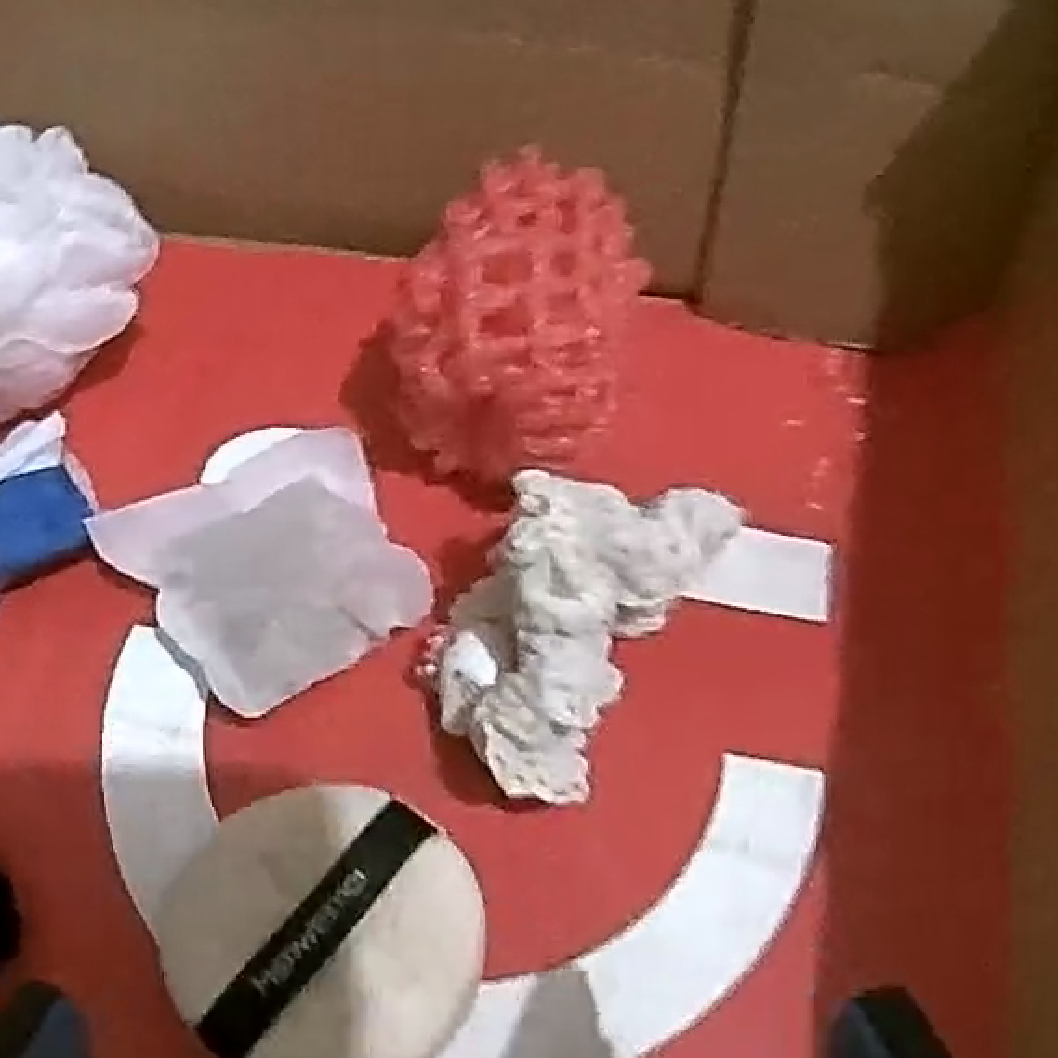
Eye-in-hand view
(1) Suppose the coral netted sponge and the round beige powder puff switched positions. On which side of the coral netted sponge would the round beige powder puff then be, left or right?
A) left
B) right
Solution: B)
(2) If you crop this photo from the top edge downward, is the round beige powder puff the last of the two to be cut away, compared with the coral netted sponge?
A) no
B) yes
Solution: B)
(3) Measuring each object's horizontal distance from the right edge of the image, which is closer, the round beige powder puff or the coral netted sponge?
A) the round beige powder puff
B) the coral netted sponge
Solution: B)
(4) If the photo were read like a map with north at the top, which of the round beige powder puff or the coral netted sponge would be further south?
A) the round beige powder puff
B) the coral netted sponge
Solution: A)
